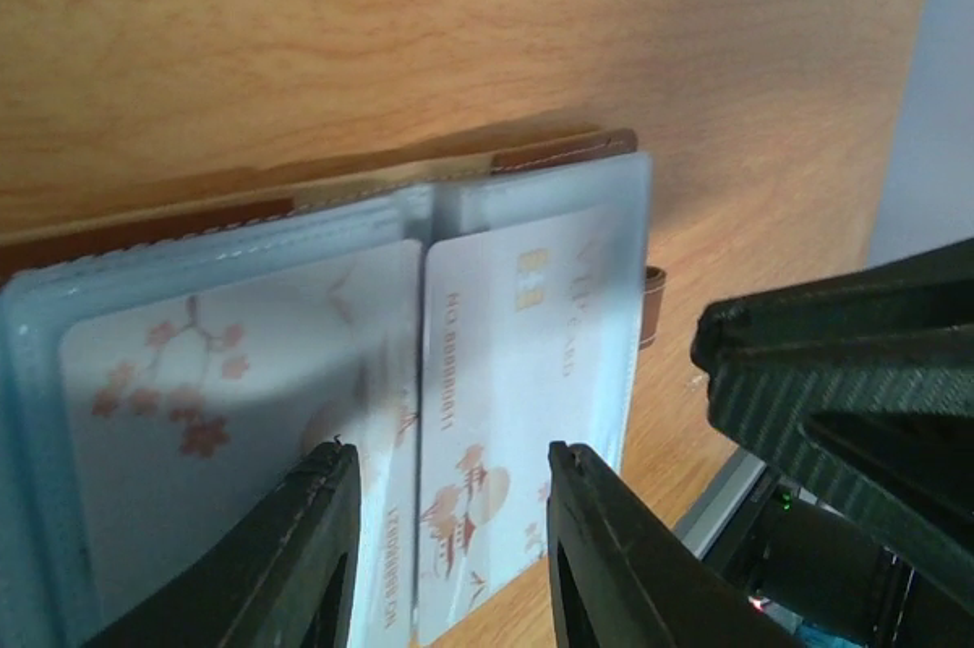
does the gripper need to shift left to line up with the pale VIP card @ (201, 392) Yes.
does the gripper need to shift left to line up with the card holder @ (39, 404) Yes.
